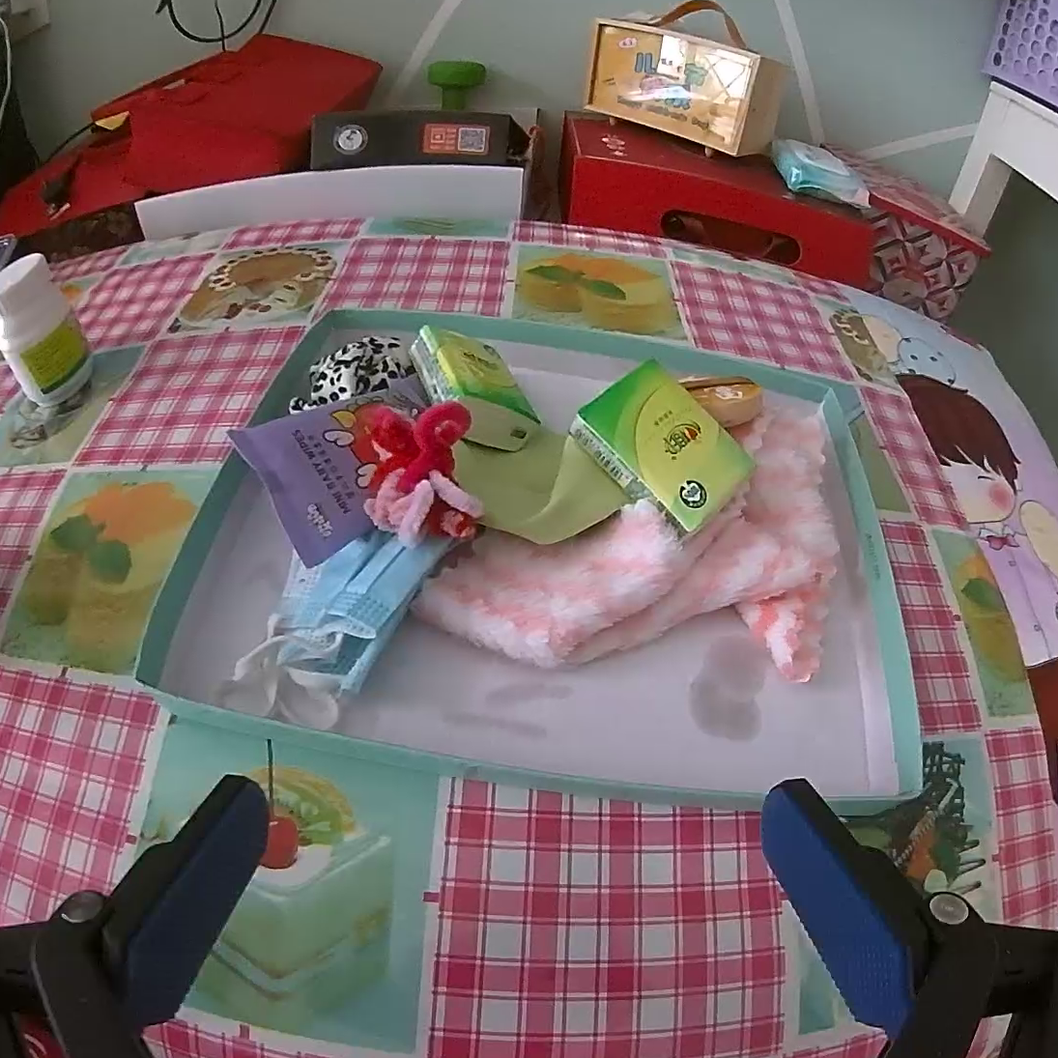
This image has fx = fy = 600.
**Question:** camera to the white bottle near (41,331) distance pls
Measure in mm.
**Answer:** Approximately 257 millimeters.

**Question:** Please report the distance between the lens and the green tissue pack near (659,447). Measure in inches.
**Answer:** Approximately 8.3 inches.

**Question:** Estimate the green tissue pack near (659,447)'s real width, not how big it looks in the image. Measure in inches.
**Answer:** Approximately 2.5 inches.

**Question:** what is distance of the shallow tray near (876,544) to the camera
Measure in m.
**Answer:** Approximately 0.234 meters.

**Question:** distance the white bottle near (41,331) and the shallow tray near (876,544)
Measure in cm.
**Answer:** Approximately 48.7 centimeters.

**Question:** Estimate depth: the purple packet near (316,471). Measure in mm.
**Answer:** Approximately 214 millimeters.

